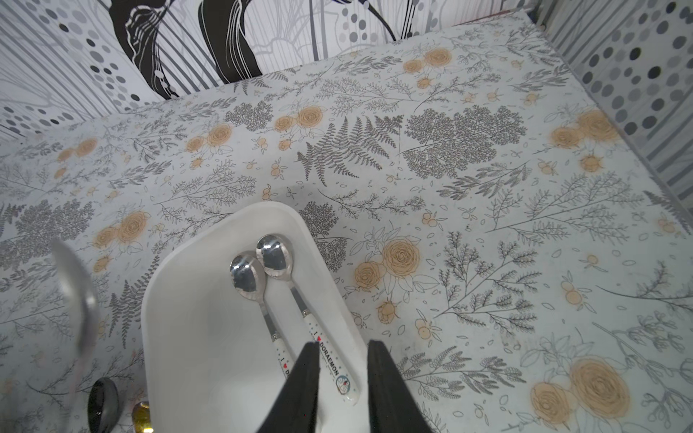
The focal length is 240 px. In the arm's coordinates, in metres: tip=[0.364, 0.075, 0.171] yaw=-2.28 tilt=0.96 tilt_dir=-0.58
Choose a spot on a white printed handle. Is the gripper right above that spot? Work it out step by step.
White printed handle: pixel (345, 385)
Where the gripper would land: (372, 354)
Gap right in the image: about -0.024 m
Gap up in the image: about -0.022 m
Image right, in the arm's axes = (cos(yaw), sin(yaw)) = (cos(-2.28), sin(-2.28)) = (-0.651, -0.759)
Image up, in the arm's axes = (-sin(yaw), cos(yaw)) = (0.759, -0.651)
Move = gap right * image right + gap up * image up = -0.024 * (-0.651, -0.759) + (-0.022) * (0.759, -0.651) = (-0.001, 0.033) m
Goal = tip + move = (0.364, 0.075) + (-0.001, 0.033) = (0.363, 0.108) m
Distance to move = sqrt((-0.001)^2 + 0.033^2) = 0.033 m
Lined up (within 0.02 m)? 0.033 >= 0.02, so no
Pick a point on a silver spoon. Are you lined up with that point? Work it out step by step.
Silver spoon: pixel (273, 251)
Where the gripper would land: (372, 354)
Gap right in the image: about -0.102 m
Gap up in the image: about 0.091 m
Image right, in the arm's axes = (cos(yaw), sin(yaw)) = (cos(-2.28), sin(-2.28)) = (-0.651, -0.759)
Image up, in the arm's axes = (-sin(yaw), cos(yaw)) = (0.759, -0.651)
Move = gap right * image right + gap up * image up = -0.102 * (-0.651, -0.759) + 0.091 * (0.759, -0.651) = (0.135, 0.018) m
Goal = tip + move = (0.364, 0.075) + (0.135, 0.018) = (0.499, 0.093) m
Distance to move = sqrt(0.135^2 + 0.018^2) = 0.136 m
Lined up (within 0.02 m)? 0.136 >= 0.02, so no
